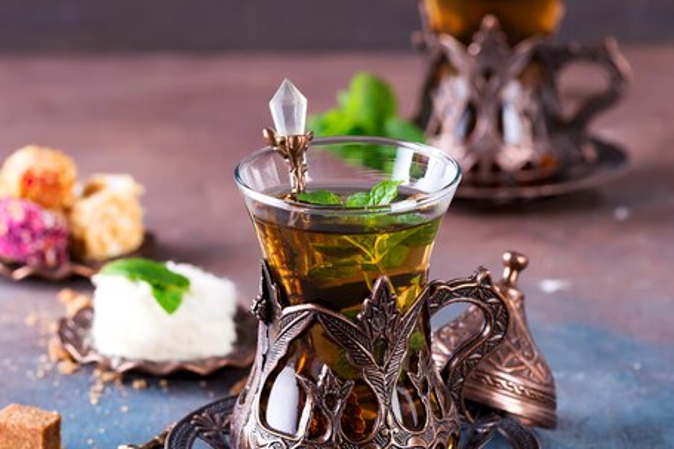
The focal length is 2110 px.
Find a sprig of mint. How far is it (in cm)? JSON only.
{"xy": [366, 113], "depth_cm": 87.3}
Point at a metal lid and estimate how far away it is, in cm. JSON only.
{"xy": [508, 360], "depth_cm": 65.5}
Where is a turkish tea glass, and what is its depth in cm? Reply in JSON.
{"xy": [341, 292], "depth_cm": 59.0}
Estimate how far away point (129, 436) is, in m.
0.686
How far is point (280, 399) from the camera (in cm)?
60.5
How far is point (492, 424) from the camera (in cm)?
64.2
